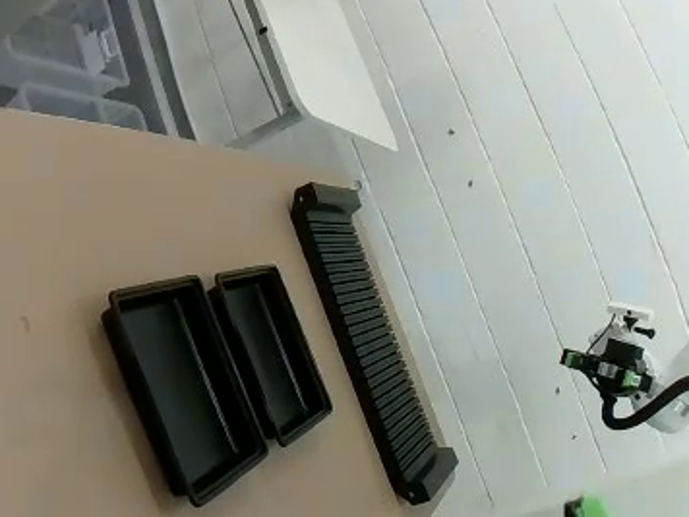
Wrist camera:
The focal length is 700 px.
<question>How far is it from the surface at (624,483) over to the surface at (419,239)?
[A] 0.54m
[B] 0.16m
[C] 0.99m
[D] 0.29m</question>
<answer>[C] 0.99m</answer>
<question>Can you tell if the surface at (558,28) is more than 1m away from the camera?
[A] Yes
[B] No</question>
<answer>[A] Yes</answer>
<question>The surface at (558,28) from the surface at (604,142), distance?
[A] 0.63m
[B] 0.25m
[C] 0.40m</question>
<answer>[C] 0.40m</answer>
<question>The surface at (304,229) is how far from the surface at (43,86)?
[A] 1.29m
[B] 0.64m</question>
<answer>[A] 1.29m</answer>
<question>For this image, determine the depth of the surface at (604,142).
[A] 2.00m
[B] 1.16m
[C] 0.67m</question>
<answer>[A] 2.00m</answer>
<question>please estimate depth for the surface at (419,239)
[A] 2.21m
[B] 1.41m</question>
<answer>[A] 2.21m</answer>
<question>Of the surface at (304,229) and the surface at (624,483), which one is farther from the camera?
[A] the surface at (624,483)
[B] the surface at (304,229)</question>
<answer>[A] the surface at (624,483)</answer>
